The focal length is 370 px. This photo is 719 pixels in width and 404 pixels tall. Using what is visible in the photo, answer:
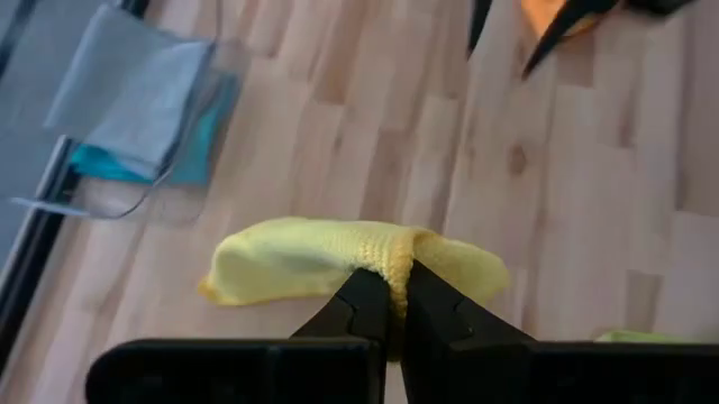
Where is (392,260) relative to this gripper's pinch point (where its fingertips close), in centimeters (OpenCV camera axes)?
(-0.2, -0.5, -1.7)

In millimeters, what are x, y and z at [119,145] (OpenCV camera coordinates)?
(-241, -60, 358)

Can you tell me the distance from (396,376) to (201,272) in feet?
0.725

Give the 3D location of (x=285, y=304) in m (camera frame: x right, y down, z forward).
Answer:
(-0.076, 0.099, 0.363)

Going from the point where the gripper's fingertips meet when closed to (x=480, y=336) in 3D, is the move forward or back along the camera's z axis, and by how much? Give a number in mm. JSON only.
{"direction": "back", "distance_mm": 51}

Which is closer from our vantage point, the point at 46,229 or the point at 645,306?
the point at 645,306

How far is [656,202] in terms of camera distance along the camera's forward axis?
0.366 metres

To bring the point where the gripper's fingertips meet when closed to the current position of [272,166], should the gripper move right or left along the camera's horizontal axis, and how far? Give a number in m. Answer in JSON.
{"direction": "left", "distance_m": 0.108}

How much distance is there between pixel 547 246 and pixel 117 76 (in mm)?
473

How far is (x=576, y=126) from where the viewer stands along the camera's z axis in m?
0.388

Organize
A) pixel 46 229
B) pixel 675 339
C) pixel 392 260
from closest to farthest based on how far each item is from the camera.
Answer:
pixel 392 260 < pixel 675 339 < pixel 46 229

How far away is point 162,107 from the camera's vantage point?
0.368 m

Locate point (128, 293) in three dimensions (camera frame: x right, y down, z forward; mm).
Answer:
(-242, 91, 373)

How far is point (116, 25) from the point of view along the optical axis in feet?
1.213

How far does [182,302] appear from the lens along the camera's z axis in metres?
0.369

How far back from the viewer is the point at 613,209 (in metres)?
0.367

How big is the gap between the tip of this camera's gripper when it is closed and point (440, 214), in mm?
275

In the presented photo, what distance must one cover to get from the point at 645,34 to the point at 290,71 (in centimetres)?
40.5

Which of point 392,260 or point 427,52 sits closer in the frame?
point 392,260

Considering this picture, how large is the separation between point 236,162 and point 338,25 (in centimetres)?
20.2

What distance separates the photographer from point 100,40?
0.365m

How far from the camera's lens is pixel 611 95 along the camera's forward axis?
0.393 meters

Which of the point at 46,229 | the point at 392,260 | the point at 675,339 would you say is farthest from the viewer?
the point at 46,229

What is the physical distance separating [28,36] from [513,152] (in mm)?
592

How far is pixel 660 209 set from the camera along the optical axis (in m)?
0.364

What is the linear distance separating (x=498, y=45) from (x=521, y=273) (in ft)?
0.840

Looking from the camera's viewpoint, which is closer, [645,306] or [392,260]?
[392,260]
